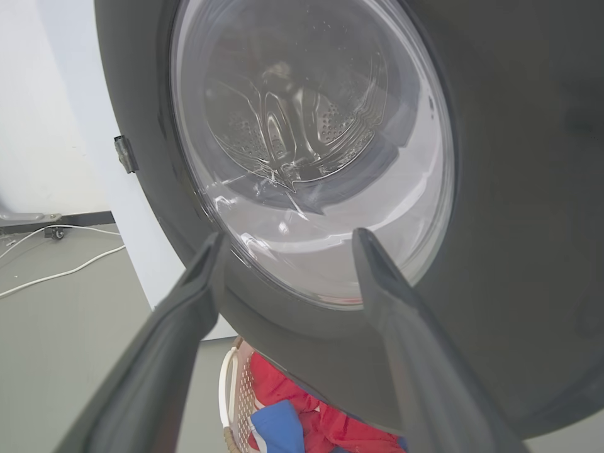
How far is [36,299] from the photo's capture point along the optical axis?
0.815 meters

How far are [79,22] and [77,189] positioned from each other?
86.4 cm

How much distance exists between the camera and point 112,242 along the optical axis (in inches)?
39.98

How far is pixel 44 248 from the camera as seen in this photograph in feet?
3.296

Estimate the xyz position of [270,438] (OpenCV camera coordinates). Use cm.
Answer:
(-4.2, 28.3, 41.5)

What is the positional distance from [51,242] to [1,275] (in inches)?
6.75

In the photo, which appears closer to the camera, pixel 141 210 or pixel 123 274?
pixel 141 210

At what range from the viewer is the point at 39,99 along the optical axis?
0.856 m

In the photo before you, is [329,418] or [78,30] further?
[329,418]

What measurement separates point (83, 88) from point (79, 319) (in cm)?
61.7

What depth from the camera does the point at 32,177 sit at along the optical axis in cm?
98.0

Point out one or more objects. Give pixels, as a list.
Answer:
- door [534, 220]

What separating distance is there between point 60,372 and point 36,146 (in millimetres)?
699

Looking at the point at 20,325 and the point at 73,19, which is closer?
the point at 73,19

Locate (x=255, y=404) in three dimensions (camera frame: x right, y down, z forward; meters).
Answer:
(-0.073, 0.277, 0.487)

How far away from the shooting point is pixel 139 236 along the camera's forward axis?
0.491 meters

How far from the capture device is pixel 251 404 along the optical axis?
0.480m

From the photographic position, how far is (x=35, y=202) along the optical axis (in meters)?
1.030
